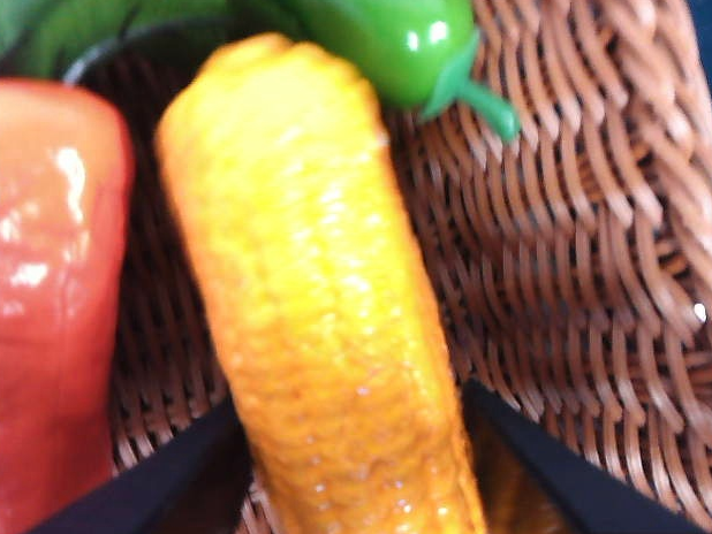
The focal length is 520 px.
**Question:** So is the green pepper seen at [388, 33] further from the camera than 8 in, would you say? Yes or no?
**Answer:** no

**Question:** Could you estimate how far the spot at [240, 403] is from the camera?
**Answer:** roughly 3.7 in

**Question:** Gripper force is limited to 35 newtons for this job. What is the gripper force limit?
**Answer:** 35 newtons

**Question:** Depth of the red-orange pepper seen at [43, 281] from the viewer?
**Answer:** roughly 3.9 in

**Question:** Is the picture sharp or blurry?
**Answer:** Somewhat blurry

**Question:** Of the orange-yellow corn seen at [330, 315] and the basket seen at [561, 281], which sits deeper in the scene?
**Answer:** the basket

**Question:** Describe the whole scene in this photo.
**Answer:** A yellow ear of corn lies in a brown woven basket, with a shiny red item to its left and a glossy green pepper above it. Another green item is partly visible at the top left. Dark gripper fingers reach in from the bottom on either side of the corn.

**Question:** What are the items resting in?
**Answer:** A brown woven basket

